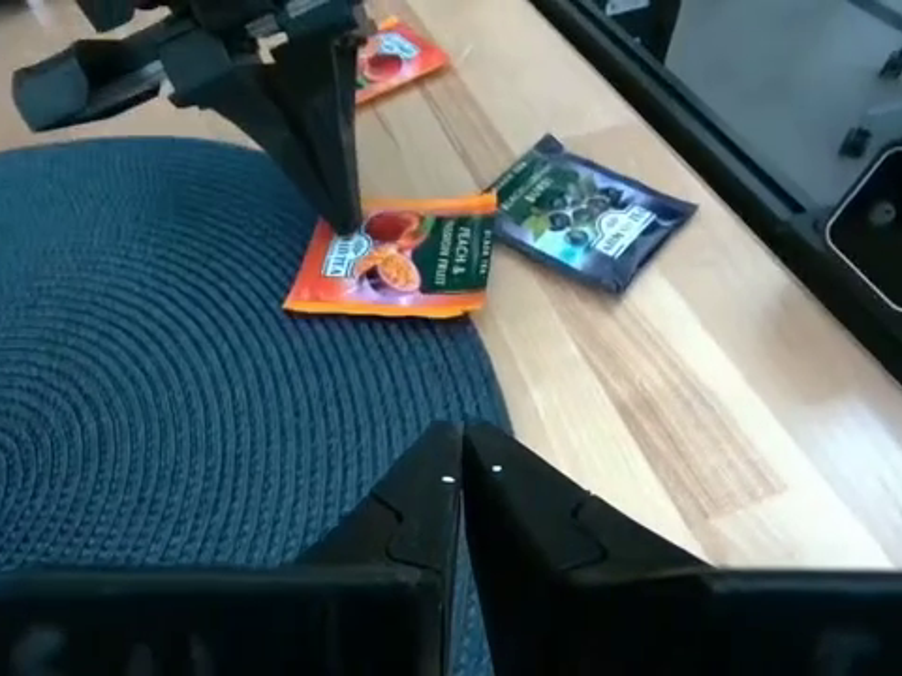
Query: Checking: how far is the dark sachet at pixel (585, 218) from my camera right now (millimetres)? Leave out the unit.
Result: 249
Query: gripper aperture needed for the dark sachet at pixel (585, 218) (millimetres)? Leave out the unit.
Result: 73
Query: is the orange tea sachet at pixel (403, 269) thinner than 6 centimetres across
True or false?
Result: False.
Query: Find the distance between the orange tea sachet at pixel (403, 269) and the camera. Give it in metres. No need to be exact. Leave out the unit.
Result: 0.24
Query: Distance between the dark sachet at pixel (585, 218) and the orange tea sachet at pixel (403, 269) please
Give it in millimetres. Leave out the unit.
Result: 78
